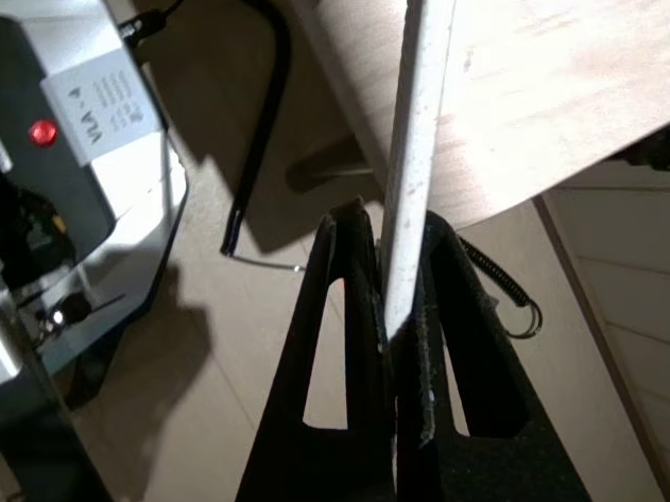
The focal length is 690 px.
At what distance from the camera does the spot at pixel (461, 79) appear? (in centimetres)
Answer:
Approx. 30.8 centimetres.
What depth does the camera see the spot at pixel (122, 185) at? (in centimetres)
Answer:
Approx. 76.6 centimetres.
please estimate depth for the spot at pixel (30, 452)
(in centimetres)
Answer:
Approx. 45.6 centimetres.
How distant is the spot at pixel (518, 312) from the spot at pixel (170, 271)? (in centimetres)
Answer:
Approx. 58.0 centimetres.
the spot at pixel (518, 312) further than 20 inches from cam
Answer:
Yes.
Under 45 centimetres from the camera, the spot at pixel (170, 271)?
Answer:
No.
